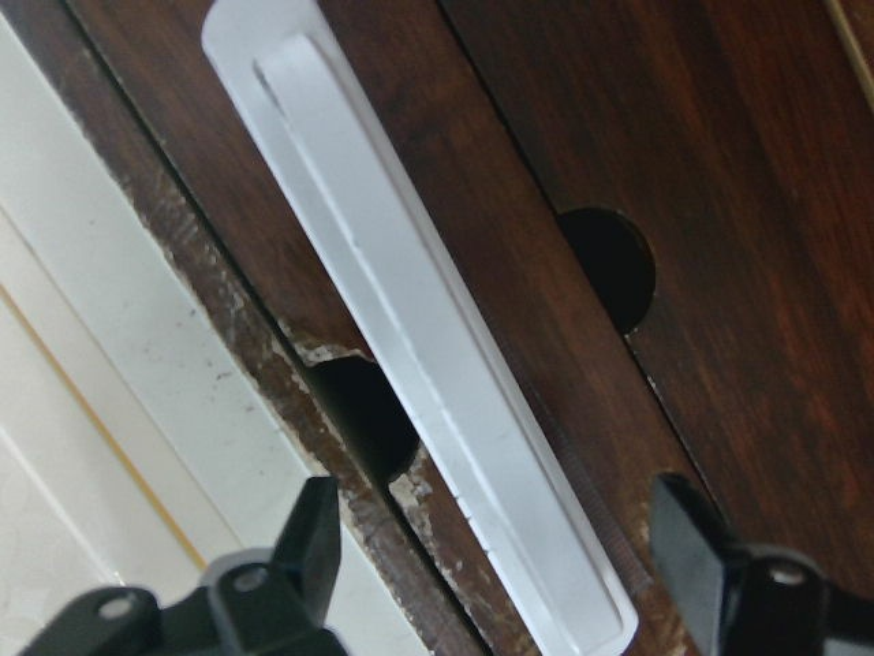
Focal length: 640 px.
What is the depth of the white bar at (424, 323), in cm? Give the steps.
Physical span ≈ 2.7 cm
Edges: (372, 352), (470, 299)
Apparent span = √((470 − 372)² + (352 − 299)²) = 111 px
Distance from the camera = focal length × physical span ÷ apparent span = 640 × 2.7 ÷ 111 = 15.6 cm
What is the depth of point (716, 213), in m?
0.183
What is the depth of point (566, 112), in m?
0.174
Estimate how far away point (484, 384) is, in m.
0.151
